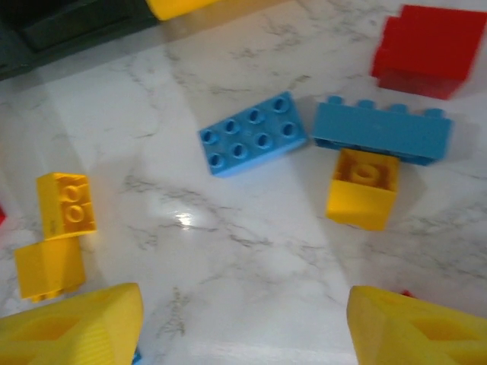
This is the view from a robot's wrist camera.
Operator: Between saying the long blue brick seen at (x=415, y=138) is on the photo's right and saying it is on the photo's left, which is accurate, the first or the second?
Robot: the first
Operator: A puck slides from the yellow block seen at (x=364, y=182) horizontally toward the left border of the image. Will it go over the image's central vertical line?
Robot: yes
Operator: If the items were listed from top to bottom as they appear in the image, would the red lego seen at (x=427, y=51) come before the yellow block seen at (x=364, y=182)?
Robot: yes
